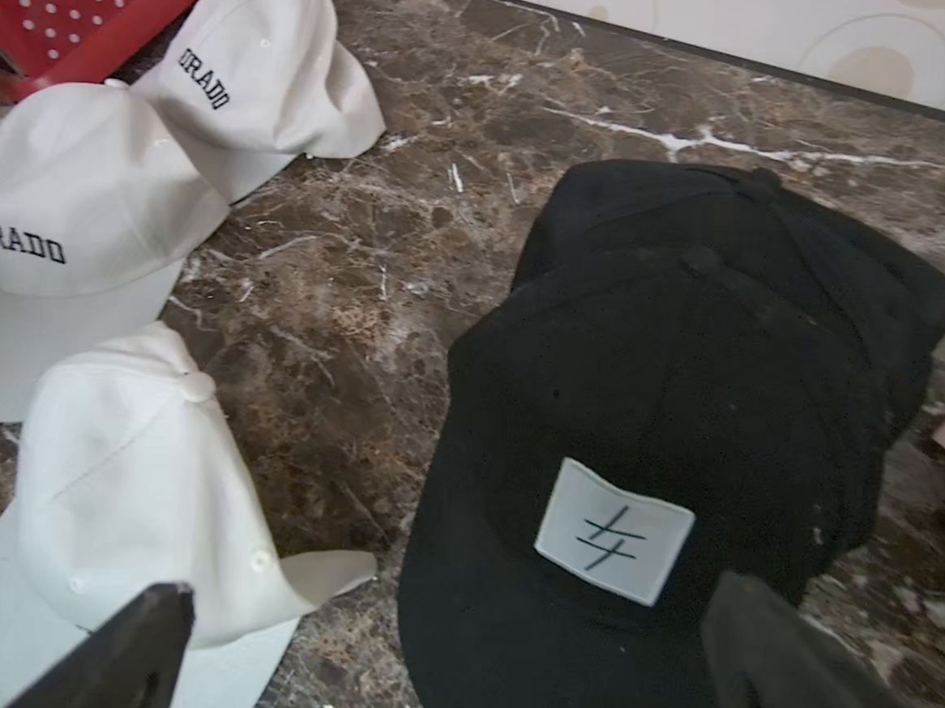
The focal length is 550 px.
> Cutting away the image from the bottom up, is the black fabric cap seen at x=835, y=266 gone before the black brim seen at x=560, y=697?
no
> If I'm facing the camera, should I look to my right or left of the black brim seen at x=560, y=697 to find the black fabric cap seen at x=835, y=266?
left
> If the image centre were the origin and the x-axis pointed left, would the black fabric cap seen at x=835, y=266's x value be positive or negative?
negative
